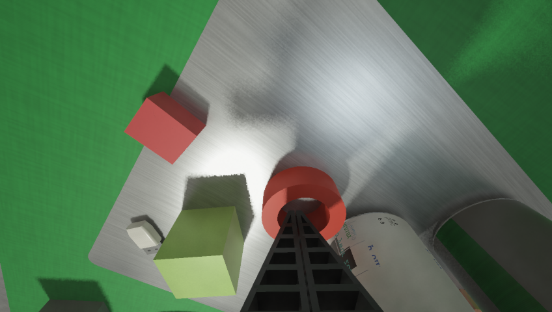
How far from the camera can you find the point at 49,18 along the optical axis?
0.302ft

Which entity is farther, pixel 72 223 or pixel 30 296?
pixel 30 296

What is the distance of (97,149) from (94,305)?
0.180 m

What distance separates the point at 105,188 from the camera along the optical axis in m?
0.137

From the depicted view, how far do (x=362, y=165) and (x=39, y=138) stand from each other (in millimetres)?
194

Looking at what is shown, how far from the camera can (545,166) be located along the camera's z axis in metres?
0.130

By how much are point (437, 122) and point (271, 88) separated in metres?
0.096

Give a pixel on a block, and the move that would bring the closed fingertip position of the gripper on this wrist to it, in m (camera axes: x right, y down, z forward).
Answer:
(164, 127), offset (-0.066, -0.051, -0.031)

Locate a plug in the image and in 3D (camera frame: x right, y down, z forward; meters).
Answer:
(144,236), at (-0.095, 0.058, 0.147)

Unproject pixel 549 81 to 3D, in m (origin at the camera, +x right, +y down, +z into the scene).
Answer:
(0.142, -0.039, 0.106)

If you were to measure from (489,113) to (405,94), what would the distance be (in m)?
0.052

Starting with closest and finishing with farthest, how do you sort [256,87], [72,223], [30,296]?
[256,87]
[72,223]
[30,296]

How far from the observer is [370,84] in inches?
4.15

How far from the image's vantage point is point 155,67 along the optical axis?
102mm

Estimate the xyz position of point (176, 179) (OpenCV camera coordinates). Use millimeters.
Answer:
(-65, 15, 132)

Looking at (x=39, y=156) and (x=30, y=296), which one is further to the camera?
(x=30, y=296)

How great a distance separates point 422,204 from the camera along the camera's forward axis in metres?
0.144

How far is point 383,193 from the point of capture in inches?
5.47

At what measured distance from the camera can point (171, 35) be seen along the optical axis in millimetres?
95

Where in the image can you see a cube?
(202, 253)
